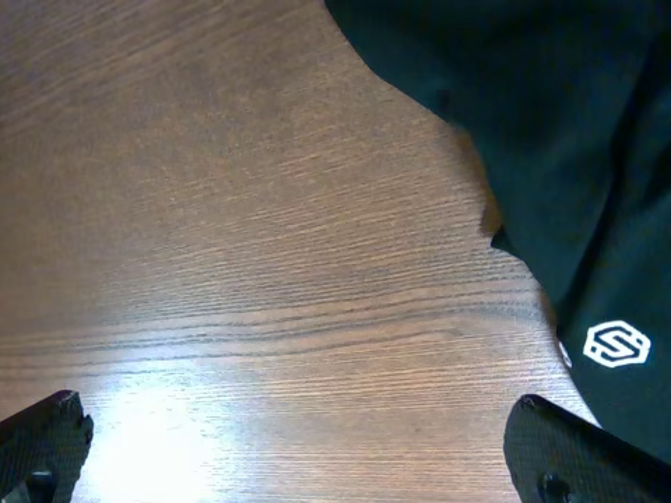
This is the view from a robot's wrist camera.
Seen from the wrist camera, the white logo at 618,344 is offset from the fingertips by 13.2 cm right.
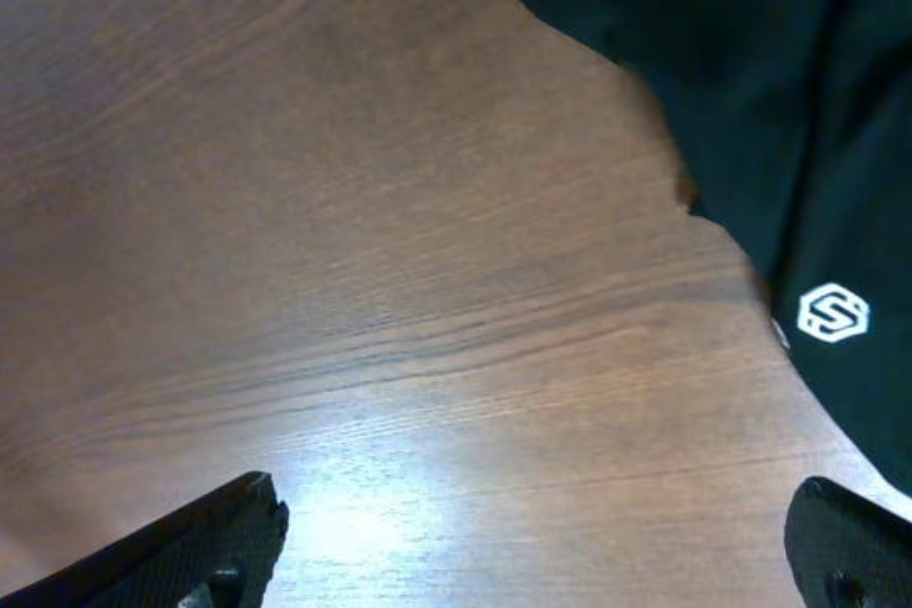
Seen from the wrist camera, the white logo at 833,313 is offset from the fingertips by 10.7 cm right.
